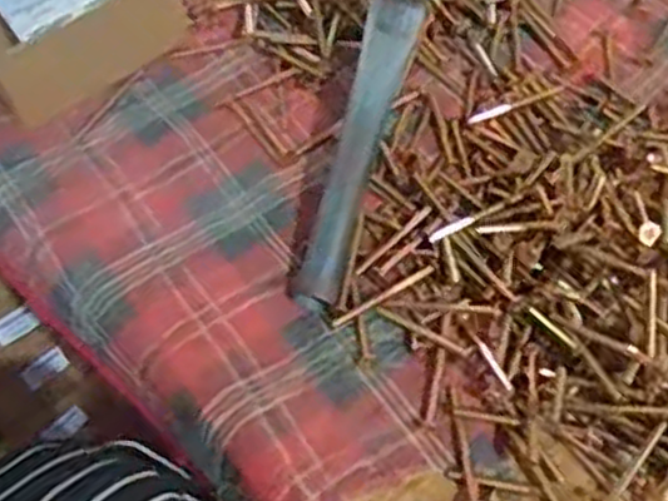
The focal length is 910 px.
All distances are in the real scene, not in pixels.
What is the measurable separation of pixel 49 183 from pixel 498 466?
1.073 feet

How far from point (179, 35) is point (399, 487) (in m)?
0.370

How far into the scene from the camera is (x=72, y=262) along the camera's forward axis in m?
0.561

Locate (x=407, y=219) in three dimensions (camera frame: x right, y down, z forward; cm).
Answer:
(4.5, -1.9, 54.6)

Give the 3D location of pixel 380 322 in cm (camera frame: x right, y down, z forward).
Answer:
(2.7, 4.0, 50.8)

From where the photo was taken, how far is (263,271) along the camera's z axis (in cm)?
53.5

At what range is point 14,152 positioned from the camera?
61.0 cm

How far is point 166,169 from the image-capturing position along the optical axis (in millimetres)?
602

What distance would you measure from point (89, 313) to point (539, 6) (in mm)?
382

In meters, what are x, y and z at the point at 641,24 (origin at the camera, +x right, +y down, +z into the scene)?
(0.225, -0.165, 0.644)

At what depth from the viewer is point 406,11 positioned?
0.587 metres

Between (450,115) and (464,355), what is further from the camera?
(450,115)

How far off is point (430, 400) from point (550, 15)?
0.329m

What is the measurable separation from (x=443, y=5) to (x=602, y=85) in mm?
131

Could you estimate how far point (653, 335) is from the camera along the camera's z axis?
43.3cm

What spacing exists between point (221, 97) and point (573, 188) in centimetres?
26.4

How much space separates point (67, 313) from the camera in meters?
0.541

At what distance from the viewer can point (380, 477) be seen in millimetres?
452

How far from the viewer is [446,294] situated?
0.510 meters

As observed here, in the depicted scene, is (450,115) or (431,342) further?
(450,115)
